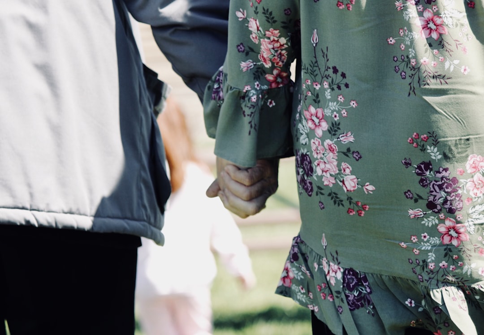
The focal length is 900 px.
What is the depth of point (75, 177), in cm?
142.8
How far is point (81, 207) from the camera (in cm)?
143.5
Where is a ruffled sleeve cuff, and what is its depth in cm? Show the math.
Pixel: (248, 120)
Edges: (205, 96), (291, 144)
Apparent span = sqrt((291 - 205)^2 + (144 - 96)^2) = 98 px
True span: about 16.5 cm
Depth = focal length * true span / apparent span = 900 * 16.5 / 98 = 151.5 cm
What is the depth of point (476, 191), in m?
1.29
